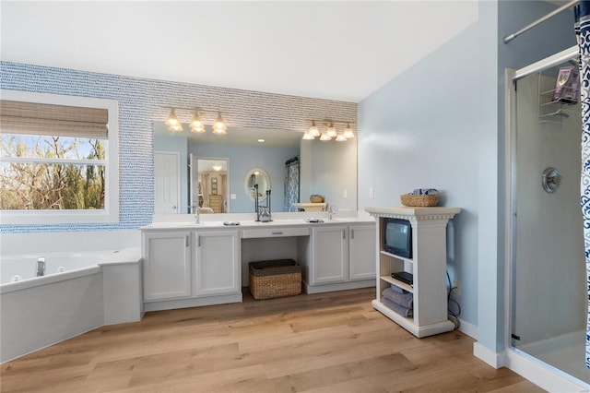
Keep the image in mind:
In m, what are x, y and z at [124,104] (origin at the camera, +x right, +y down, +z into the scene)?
(-1.89, -1.02, 2.92)

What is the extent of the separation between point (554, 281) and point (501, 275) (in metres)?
0.57

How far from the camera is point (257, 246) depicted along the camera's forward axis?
3312 mm

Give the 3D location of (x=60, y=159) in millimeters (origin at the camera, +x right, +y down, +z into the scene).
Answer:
(-2558, -407, 2867)

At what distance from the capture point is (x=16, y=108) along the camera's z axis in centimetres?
268

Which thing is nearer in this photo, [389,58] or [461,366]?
[461,366]

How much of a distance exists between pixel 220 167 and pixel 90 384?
7.25 feet

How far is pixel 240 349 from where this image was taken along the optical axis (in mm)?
1924

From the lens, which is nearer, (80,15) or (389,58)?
(80,15)

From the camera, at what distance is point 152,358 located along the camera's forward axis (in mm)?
1816

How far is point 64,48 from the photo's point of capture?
2.38 m

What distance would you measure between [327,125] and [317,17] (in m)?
1.68

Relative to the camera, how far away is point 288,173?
11.2ft

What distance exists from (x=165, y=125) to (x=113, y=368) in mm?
2356

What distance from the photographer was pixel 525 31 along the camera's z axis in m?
1.63

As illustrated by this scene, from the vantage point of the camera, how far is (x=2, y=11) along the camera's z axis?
1913mm

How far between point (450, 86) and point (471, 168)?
0.76 m

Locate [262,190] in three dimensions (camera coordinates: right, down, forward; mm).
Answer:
(-412, -75, 3309)

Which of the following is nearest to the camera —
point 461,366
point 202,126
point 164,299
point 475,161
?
point 461,366

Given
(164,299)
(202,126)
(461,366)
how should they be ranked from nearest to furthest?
1. (461,366)
2. (164,299)
3. (202,126)

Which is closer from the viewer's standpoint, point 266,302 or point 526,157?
point 526,157

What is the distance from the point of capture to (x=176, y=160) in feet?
10.0

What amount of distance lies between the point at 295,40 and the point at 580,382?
9.48 ft
